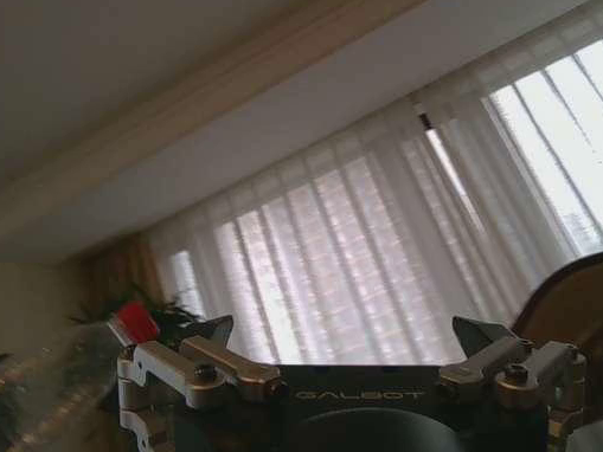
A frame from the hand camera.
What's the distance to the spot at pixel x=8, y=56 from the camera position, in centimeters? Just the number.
176.9
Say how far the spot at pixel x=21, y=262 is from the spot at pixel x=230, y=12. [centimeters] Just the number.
200.9
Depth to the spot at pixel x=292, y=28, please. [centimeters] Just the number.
203.3
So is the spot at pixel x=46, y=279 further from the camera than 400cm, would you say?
no
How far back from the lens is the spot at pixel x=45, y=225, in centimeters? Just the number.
254.1
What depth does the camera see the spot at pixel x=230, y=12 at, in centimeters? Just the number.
191.5
